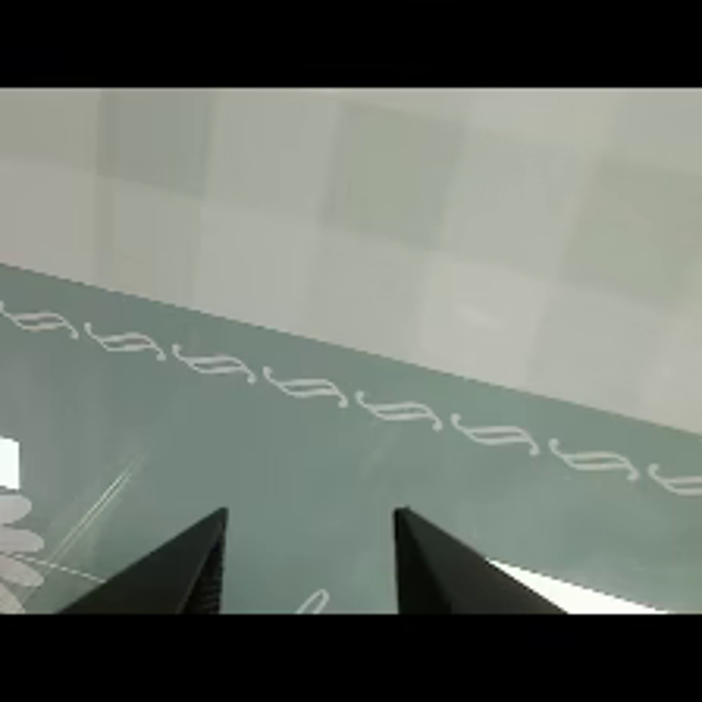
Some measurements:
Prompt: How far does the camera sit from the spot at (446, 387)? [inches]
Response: 10.2 in

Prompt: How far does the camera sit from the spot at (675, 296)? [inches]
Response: 9.2 in

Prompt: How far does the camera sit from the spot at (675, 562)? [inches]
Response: 10.6 in

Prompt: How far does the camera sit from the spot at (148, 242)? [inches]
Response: 10.2 in

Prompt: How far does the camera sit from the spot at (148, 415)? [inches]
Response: 11.3 in

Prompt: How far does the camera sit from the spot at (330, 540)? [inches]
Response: 11.6 in

